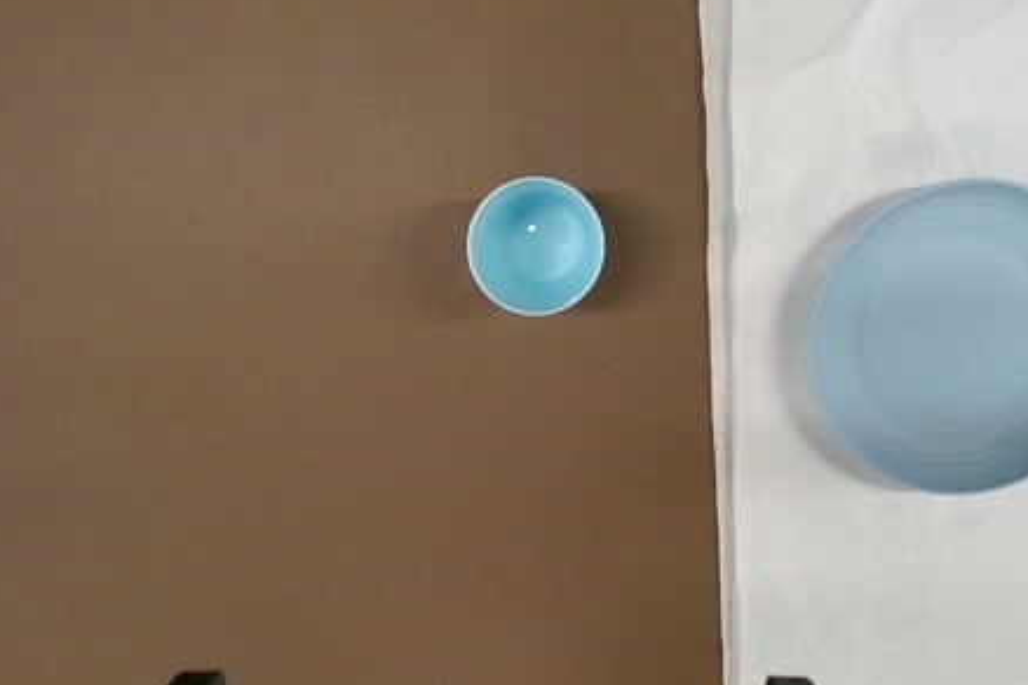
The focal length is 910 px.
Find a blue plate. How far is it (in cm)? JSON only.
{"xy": [970, 322], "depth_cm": 57.4}
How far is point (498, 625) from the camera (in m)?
0.630
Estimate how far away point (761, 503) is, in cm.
60.8
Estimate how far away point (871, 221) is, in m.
0.556
